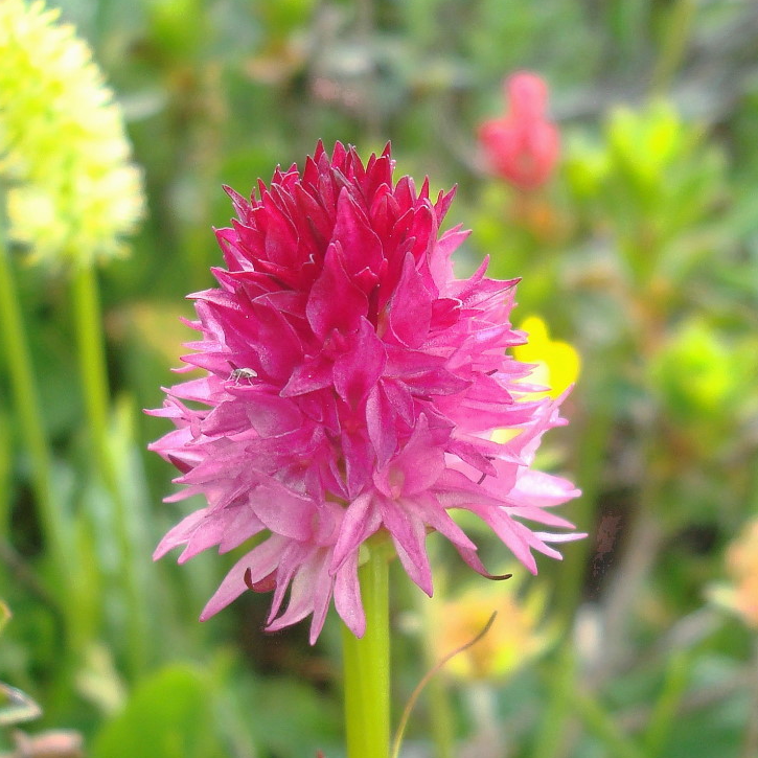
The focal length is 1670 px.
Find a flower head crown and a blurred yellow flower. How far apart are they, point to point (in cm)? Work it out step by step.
Flower head crown: pixel (351, 392), depth ≈ 9.3 cm
Blurred yellow flower: pixel (49, 133), depth ≈ 11.8 cm
Offset in the image plane ≈ 2.9 cm
Depth offset = 11.8 - 9.3 = 2.5 cm
Straight-line distance = sqrt(offset in the image plane^2 + depth offset^2) = sqrt(2.9^2 + 2.5^2) = 3.8 cm
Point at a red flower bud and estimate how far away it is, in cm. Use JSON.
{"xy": [522, 134], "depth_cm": 17.9}
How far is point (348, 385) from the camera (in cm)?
9.2
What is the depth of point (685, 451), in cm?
17.4
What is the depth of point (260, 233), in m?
0.095
